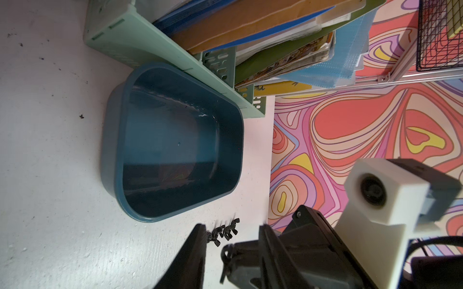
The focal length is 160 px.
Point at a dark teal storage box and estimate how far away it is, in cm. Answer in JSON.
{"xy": [172, 147], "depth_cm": 26.3}
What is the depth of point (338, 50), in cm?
21.0
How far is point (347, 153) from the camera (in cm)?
67.4
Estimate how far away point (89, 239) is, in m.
0.18
